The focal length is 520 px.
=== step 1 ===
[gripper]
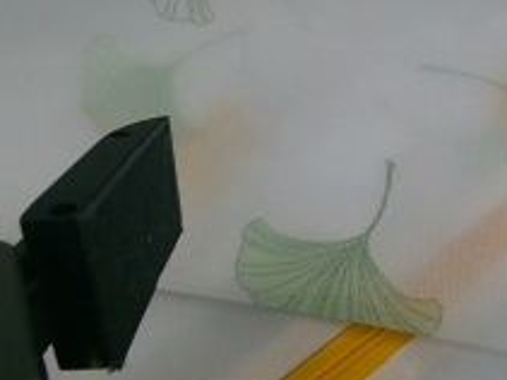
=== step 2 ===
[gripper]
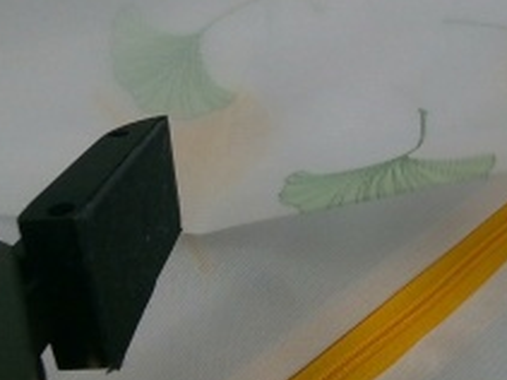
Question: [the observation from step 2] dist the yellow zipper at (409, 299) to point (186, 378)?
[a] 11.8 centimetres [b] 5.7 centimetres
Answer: b

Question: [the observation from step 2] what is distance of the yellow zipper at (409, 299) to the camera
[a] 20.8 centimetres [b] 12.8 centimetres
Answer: b

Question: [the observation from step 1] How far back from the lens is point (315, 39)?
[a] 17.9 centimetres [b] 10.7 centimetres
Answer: a

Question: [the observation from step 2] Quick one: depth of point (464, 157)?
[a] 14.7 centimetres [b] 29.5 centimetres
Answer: a

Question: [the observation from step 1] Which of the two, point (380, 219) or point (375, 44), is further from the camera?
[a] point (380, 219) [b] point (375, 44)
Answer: b

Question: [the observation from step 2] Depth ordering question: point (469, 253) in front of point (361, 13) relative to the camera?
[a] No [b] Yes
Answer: b

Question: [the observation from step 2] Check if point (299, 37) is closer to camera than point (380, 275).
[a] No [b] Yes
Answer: a

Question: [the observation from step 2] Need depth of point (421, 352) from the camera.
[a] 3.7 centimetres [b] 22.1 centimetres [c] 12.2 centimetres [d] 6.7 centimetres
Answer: c

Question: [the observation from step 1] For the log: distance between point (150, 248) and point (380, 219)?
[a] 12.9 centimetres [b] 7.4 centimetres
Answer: b

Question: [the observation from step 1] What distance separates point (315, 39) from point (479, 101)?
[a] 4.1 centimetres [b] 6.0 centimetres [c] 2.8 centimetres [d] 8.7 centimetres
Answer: b

